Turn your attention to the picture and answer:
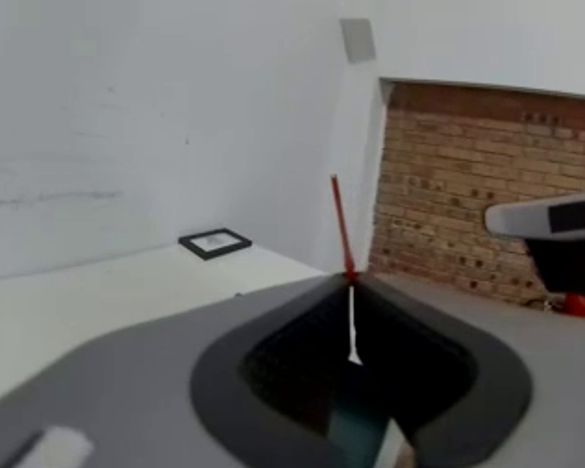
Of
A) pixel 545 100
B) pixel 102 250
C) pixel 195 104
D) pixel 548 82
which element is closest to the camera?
pixel 102 250

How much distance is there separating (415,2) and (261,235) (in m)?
1.237

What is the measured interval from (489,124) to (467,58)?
13.55 inches

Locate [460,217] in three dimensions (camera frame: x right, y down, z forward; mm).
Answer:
(802, -43, 1220)

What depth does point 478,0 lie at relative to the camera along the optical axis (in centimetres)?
74.9

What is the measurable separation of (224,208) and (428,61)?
3.408 ft

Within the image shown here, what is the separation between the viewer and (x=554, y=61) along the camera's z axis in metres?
0.681

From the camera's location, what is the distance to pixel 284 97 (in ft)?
2.815

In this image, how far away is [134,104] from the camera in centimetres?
49.3

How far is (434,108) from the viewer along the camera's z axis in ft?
3.753

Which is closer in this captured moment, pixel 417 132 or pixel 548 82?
pixel 548 82

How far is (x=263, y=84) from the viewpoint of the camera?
0.759 m

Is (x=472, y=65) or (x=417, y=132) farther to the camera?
(x=417, y=132)

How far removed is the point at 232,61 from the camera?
636mm

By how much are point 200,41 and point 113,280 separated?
0.541m

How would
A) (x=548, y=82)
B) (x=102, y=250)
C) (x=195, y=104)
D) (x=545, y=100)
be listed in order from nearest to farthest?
(x=102, y=250) → (x=195, y=104) → (x=548, y=82) → (x=545, y=100)

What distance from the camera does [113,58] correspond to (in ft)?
1.372

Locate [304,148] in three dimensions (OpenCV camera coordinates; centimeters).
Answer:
(4.2, -32.8, 105.5)

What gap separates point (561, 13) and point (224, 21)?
1364 mm

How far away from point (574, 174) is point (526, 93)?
452 mm

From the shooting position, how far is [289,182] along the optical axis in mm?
1042

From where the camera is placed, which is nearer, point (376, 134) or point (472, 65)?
point (472, 65)

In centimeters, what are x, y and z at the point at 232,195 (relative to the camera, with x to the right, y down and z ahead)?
(-17.6, -10.8, 81.8)
